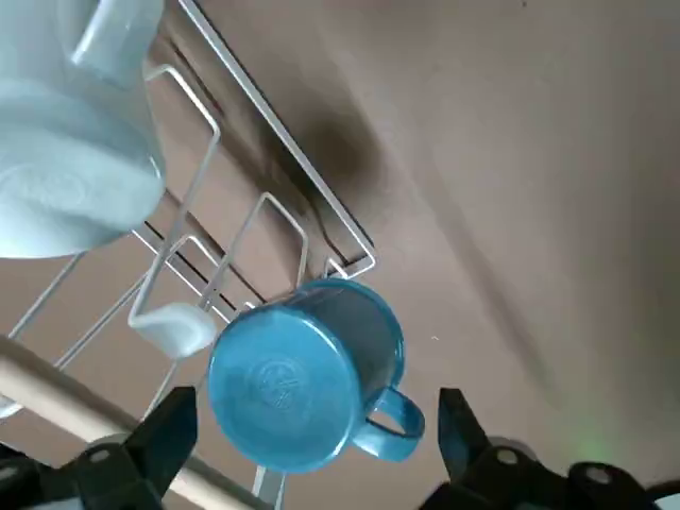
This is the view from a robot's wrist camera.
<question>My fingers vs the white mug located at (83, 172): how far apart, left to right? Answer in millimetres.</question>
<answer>Roughly 56 millimetres to the left for the white mug located at (83, 172).</answer>
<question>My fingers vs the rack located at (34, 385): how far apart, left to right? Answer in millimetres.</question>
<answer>Roughly 84 millimetres to the left for the rack located at (34, 385).</answer>
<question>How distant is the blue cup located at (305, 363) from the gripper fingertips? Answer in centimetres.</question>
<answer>Estimated at 1.7 centimetres.</answer>
